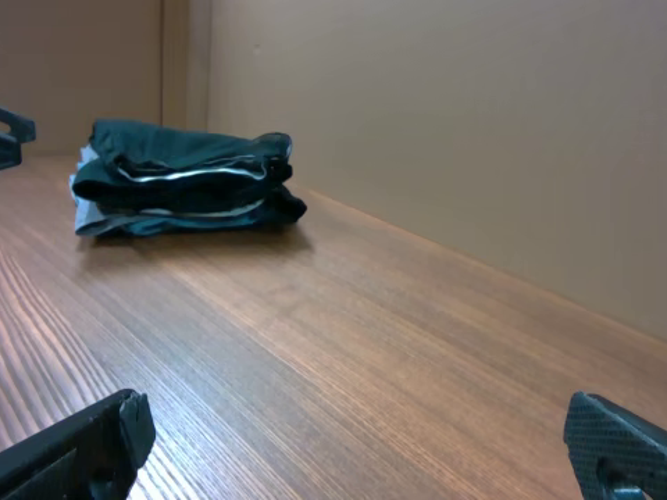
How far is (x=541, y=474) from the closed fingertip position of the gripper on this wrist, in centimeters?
29.9

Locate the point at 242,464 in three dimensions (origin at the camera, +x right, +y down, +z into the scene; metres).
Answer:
(-0.060, 0.143, 0.304)

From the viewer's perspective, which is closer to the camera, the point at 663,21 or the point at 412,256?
the point at 663,21

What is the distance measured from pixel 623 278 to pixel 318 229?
415mm

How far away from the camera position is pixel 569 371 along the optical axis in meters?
0.439

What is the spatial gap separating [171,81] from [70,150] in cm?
25.3

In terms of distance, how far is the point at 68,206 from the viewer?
65.5 cm

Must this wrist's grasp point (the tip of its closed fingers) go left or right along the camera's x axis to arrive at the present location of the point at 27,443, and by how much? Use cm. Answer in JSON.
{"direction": "left", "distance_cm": 5.1}

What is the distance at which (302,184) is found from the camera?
34.99 inches

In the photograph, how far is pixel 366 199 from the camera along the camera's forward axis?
0.789m

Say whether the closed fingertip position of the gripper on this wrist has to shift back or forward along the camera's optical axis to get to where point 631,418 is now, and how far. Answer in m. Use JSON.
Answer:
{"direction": "back", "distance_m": 0.019}

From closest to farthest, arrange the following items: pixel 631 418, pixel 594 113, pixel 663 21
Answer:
pixel 631 418
pixel 663 21
pixel 594 113

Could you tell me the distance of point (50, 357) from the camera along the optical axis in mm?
376

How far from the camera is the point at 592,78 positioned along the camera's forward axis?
1.613 feet

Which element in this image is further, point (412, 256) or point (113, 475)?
point (412, 256)

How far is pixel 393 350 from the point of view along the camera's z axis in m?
0.437

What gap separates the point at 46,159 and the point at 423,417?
2.625ft

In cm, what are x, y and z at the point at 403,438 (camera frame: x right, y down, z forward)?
(5.4, 14.3, 33.9)

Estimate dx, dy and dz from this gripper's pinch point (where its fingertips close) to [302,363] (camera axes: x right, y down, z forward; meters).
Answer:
(-0.033, 0.066, 0.310)

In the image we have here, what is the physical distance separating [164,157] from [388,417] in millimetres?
430

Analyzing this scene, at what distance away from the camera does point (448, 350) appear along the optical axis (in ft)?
1.468

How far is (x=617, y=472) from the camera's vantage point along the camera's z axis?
77 millimetres

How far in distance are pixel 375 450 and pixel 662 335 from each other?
1.354ft

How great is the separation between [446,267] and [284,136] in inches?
11.24

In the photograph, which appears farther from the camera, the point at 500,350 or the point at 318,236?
the point at 318,236

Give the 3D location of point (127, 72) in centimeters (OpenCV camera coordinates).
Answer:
(-41.2, -35.5, 92.2)

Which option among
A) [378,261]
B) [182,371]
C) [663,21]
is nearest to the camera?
[182,371]
